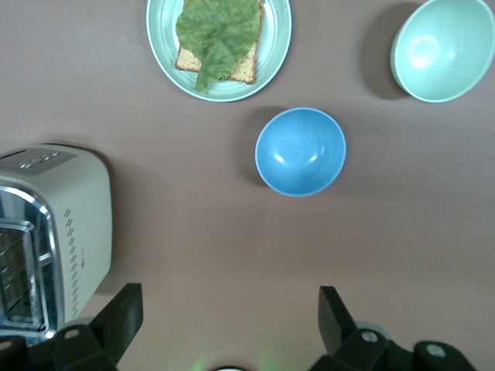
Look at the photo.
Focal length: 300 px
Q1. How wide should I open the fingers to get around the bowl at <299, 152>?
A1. 0.134 m

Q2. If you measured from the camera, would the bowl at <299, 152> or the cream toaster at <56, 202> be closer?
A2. the cream toaster

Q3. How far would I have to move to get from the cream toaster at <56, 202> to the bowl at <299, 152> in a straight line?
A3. 0.344 m

